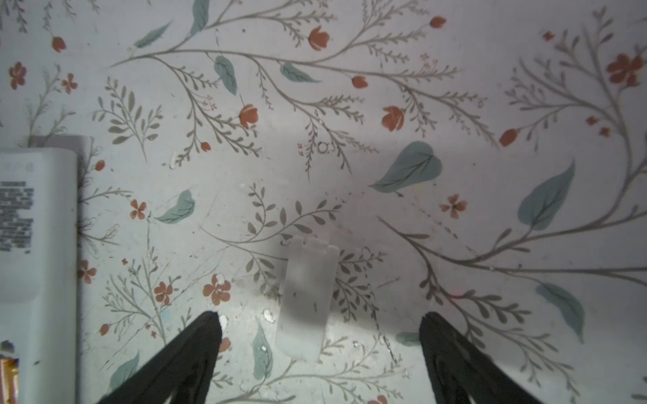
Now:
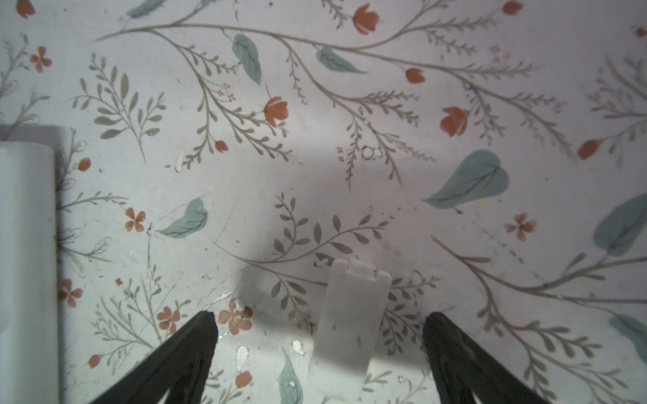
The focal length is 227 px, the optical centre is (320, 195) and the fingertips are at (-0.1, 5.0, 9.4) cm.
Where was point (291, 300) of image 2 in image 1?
[262, 274]
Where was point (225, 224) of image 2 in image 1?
[208, 210]
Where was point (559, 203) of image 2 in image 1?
[486, 184]
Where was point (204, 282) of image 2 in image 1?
[191, 260]
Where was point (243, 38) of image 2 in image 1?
[222, 58]
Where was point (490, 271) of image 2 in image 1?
[429, 246]
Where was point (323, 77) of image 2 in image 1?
[286, 87]
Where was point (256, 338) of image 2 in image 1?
[234, 308]
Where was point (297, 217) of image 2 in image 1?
[266, 203]
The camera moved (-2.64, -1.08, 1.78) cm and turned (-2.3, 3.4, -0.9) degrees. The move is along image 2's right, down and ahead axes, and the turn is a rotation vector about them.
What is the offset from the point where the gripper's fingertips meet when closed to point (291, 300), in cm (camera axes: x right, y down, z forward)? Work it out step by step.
In image 1: (262, 274)
Lens distortion: small
Without the rotation = (262, 274) rotated by (2.3, -3.4, 0.9) degrees = (247, 264)
Parallax in x = 247 - 291 = -44 px
Pixels from centre = 247 - 320 = -73 px
Depth = (focal length × move right - pixels from centre × move ahead) / parallax = (227 × (-2.64) - (-73) × 1.78) / (-44) = (-599.28 - (-129.94)) / (-44) = -469.34 / (-44) = 10.7 cm
Right of the camera ≈ -1.4 cm
Down from the camera ≈ 4.6 cm
Offset = (right, down, depth) - fingertips = (-1.4, 4.6, 10.7) - (-0.1, 5.0, 9.4) = (-1.3, -0.4, 1.3) cm
Between the fingers? maybe
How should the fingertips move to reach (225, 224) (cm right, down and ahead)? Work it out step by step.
In image 1: (208, 210)
Lens distortion: small
Without the rotation = (208, 210) rotated by (2.3, -3.4, 0.9) degrees = (191, 199)
Parallax in x = 191 - 225 = -34 px
Pixels from centre = 191 - 320 = -129 px
Depth = (focal length × move right - pixels from centre × move ahead) / parallax = (227 × (-2.64) - (-129) × 1.78) / (-34) = (-599.28 - (-229.62)) / (-34) = -369.66 / (-34) = 10.9 cm
Right of the camera = (x - centre x) × depth / focal length = (225 - 320) × 10.9 / 227 = -4.6 cm
Down from the camera = (y - centre y) × depth / focal length = (224 - 195) × 10.9 / 227 = 1.4 cm
Offset = (right, down, depth) - fingertips = (-4.6, 1.4, 10.9) - (-0.1, 5.0, 9.4) = (-4.5, -3.6, 1.5) cm
Between the fingers? no
